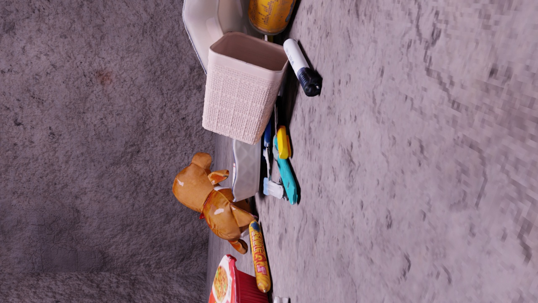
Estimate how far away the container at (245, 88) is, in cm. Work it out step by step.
Edge pixels: (253, 36), (222, 134)
Real span parallel to the image plane ≈ 13.2 cm
Span in pixels = √((253 − 222)² + (134 − 36)²) = 103 px
Focal length ≈ 390 px
Depth = focal length × real span / span in pixels = 390 × 13.2 / 103 = 50.0 cm
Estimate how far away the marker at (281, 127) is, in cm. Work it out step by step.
Edge pixels: (278, 96), (289, 158)
Real span parallel to the image plane ≈ 8.3 cm
Span in pixels = √((289 − 278)² + (158 − 96)²) = 63 px
Depth = focal length × real span / span in pixels = 390 × 8.3 / 63 = 51.4 cm
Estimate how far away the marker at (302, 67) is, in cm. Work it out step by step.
Edge pixels: (289, 38), (317, 95)
Real span parallel to the image plane ≈ 6.9 cm
Span in pixels = √((317 − 289)² + (95 − 38)²) = 64 px
Depth = focal length × real span / span in pixels = 390 × 6.9 / 64 = 42.0 cm
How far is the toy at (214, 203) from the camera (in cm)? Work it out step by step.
Edge pixels: (174, 180), (248, 248)
Real span parallel to the image plane ≈ 20.0 cm
Span in pixels = √((248 − 174)² + (248 − 180)²) = 100 px
Depth = focal length × real span / span in pixels = 390 × 20.0 / 100 = 78.0 cm
